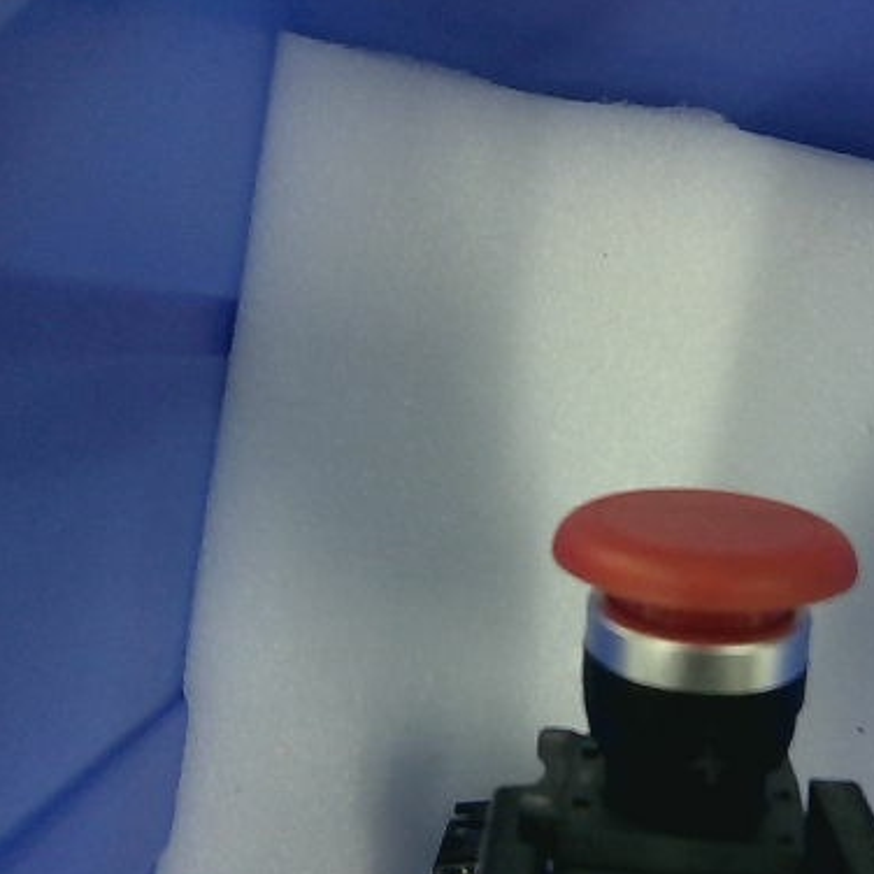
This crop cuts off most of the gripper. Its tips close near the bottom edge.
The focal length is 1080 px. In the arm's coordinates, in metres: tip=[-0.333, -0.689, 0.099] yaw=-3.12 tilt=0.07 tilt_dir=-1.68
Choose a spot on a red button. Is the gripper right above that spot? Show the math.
Red button: at (707, 559)
Where the gripper would land: (674, 847)
Gap right in the picture ≈ 0.005 m
Gap up in the picture ≈ 0.044 m
Picture right, in the arm's axes = (cos(yaw), sin(yaw)) = (cos(-3.12), sin(-3.12)) = (-1.000, -0.022)
Picture up, in the arm's axes = (-sin(yaw), cos(yaw)) = (0.022, -1.000)
Move = gap right × picture right + gap up × picture up = 0.005 × (-1.000, -0.022) + 0.044 × (0.022, -1.000) = (-0.004, -0.044) m
Target = tip + move = (-0.333, -0.689) + (-0.004, -0.044) = (-0.337, -0.733) m
Distance to move = √((-0.004)² + (-0.044)²) = 0.044 m
Lined up (within 0.02 m)? 0.044 ≥ 0.02, so no
